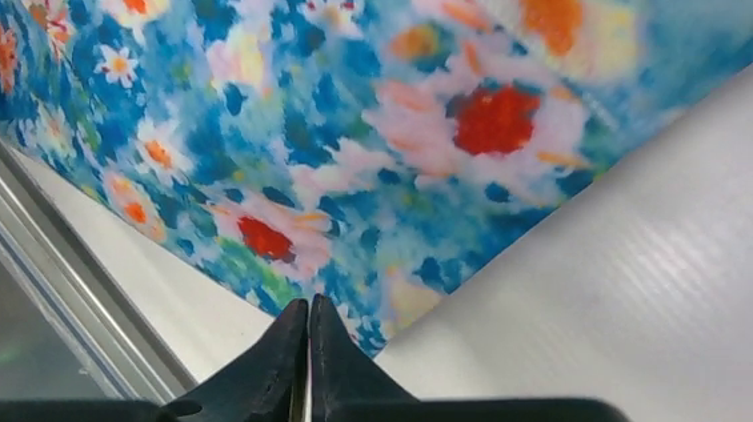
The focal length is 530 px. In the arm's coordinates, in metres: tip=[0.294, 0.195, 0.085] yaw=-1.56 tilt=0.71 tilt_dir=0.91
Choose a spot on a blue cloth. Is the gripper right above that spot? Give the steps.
Blue cloth: pixel (340, 91)
Going straight down, the gripper lands at: (385, 248)
Offset right in the image ~ -0.012 m
Offset up in the image ~ 0.053 m
Image right, in the arm's axes = (cos(yaw), sin(yaw)) = (cos(-1.56), sin(-1.56)) = (0.011, -1.000)
Image up, in the arm's axes = (-sin(yaw), cos(yaw)) = (1.000, 0.011)
Move = offset right * image right + offset up * image up = -0.012 * (0.011, -1.000) + 0.053 * (1.000, 0.011) = (0.053, 0.013) m
Target = tip + move = (0.294, 0.195) + (0.053, 0.013) = (0.347, 0.208) m
Length of the move = sqrt(0.053**2 + 0.013**2) = 0.055 m
Lined up (within 0.02 m)? 0.055 >= 0.02, so no
